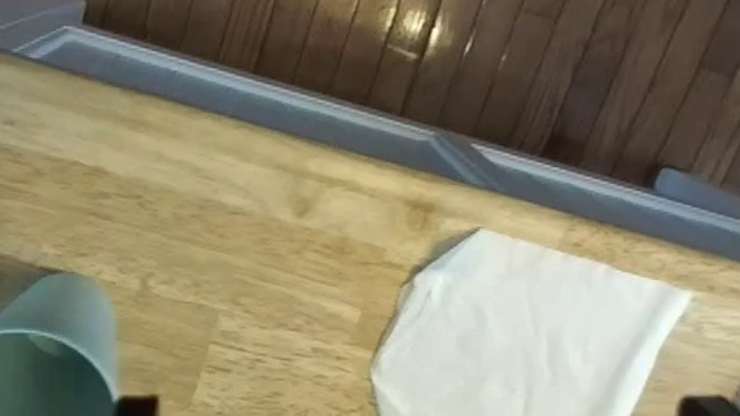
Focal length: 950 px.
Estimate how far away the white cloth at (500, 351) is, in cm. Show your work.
Actual span ~ 16.7 cm
Opposite edges: (394, 319), (640, 393)
Apparent span = sqrt((640 - 394)**2 + (393 - 319)**2) = 257 px
Depth = focal length * actual span / apparent span = 950 * 16.7 / 257 = 61.7 cm
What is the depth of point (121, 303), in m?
0.569
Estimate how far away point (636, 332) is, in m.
0.582
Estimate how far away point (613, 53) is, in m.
1.428
